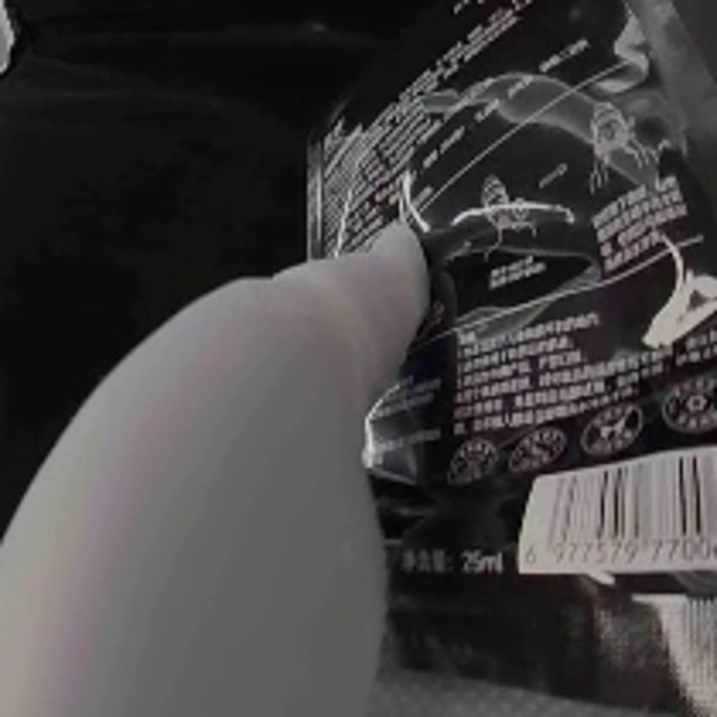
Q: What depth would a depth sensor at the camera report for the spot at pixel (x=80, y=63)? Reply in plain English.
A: The z-distance from the camera to the spot at pixel (x=80, y=63) is 1038 mm.
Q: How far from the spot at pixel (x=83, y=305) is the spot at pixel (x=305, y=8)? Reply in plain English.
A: As the crow flies, the spot at pixel (x=305, y=8) to the spot at pixel (x=83, y=305) is 740 mm.
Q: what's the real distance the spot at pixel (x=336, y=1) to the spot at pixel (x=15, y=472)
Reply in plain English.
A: The real-world distance between the spot at pixel (x=336, y=1) and the spot at pixel (x=15, y=472) is approximately 1011 mm.
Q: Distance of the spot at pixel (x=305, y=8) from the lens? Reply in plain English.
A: From where the picture was taken, the spot at pixel (x=305, y=8) is about 980 mm away.
